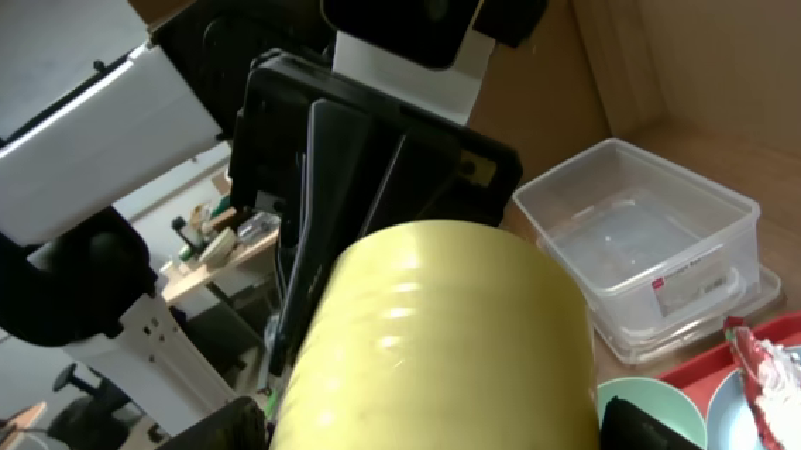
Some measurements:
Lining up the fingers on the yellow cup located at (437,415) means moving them 1 mm right and 16 mm up.
